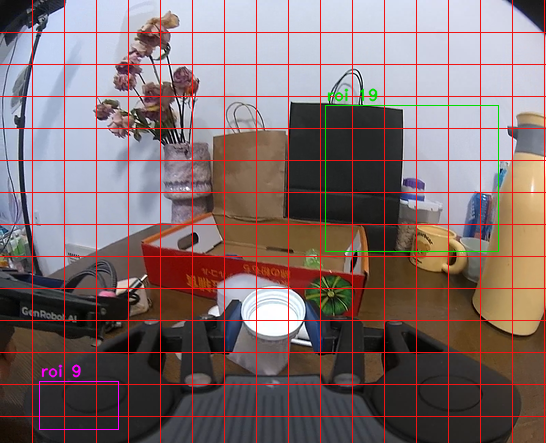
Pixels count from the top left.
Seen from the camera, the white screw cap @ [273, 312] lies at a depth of 5.6in.
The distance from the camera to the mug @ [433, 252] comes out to 17.0in.
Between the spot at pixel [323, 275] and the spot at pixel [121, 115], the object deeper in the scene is the spot at pixel [121, 115].
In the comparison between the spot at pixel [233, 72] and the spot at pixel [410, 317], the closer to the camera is the spot at pixel [410, 317].
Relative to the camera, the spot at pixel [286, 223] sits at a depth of 20.4in.
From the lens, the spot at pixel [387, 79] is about 19.9in away.
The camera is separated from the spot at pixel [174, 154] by 22.7in.
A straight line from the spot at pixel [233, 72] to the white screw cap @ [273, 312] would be 27.9in long.
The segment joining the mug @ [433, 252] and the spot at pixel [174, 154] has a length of 25.0in.
